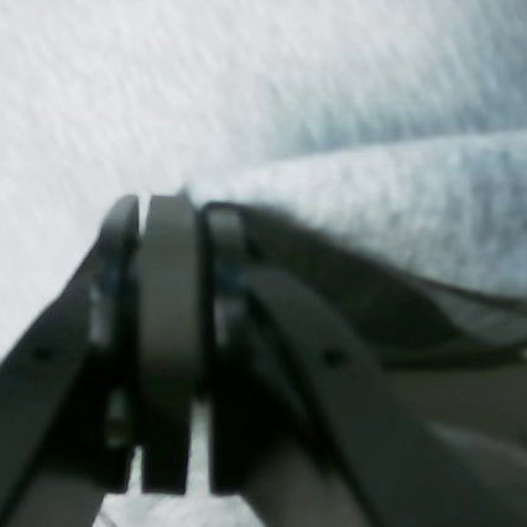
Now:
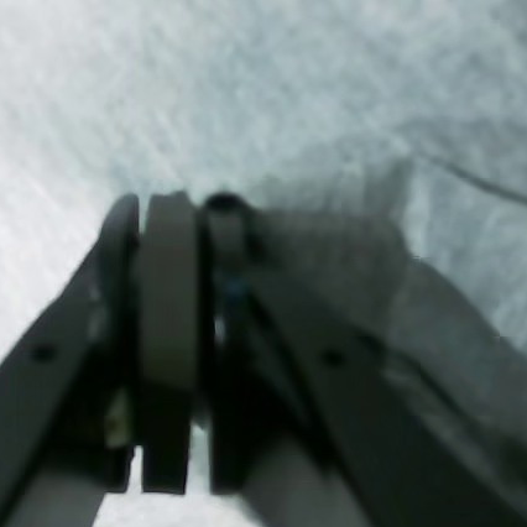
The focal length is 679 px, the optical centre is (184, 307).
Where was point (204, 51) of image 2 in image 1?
out of view
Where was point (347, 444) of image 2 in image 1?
on the gripper
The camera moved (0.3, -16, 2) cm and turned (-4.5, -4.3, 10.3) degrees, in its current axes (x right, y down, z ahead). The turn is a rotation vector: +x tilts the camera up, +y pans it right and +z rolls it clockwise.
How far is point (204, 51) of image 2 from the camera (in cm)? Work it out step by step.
Match in image 1: out of view, so can't triangulate
Depth by eye: about 12.9 cm
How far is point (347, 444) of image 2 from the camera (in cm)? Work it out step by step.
Match in image 1: it moves with the camera, so can't triangulate
Depth by eye: about 7.0 cm
